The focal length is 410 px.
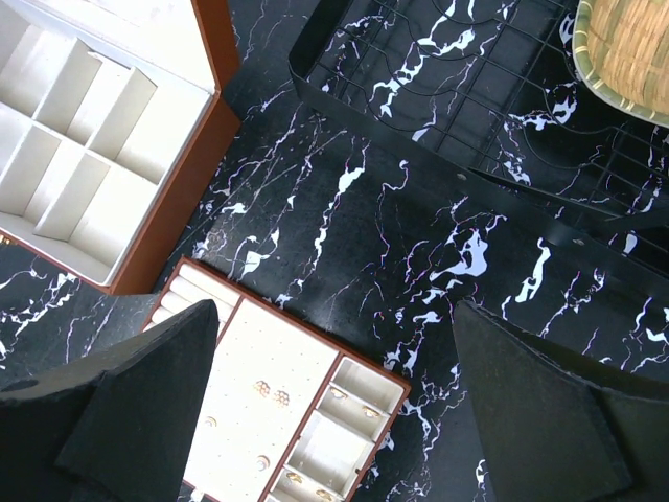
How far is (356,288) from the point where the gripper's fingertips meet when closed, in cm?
20.1

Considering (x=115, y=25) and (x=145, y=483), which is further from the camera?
(x=115, y=25)

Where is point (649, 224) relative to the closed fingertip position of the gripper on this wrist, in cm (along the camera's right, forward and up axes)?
(17.5, 7.6, 3.7)

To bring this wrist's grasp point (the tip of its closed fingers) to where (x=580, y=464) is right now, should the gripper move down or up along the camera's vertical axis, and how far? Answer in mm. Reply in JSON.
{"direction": "down", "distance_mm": 17}

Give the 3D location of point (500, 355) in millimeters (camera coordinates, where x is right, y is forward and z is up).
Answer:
(42, 106, -26)

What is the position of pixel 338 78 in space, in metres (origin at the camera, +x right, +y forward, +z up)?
(0.000, 0.364, 0.157)

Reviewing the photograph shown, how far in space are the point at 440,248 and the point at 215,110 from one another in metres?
0.212

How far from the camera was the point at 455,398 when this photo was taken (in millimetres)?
339

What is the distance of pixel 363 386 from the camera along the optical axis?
1.073 feet

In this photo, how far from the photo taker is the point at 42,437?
2.41 inches

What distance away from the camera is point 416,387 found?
0.341 meters

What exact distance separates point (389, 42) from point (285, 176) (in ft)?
0.500

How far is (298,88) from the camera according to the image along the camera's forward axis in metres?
0.317

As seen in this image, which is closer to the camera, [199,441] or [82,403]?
[82,403]

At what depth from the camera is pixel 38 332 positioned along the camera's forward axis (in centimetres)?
36.0

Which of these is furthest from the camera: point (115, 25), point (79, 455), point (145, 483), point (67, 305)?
point (67, 305)

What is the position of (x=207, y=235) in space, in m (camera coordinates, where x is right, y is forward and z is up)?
(-0.115, 0.359, 0.017)

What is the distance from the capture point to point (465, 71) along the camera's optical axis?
1.178ft

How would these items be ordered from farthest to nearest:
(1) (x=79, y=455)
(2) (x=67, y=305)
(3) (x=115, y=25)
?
(2) (x=67, y=305) > (3) (x=115, y=25) > (1) (x=79, y=455)

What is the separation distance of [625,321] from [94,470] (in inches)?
15.19

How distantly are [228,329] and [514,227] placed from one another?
25.3 cm

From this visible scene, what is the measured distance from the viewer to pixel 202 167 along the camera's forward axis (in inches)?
13.31

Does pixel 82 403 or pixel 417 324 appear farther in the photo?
pixel 417 324

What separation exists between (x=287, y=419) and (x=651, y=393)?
0.293 metres

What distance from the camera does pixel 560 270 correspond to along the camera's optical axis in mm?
342

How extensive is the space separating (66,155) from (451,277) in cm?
35.8

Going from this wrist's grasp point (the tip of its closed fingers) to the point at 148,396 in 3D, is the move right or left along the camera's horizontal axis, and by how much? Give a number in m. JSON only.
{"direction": "left", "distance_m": 0.042}
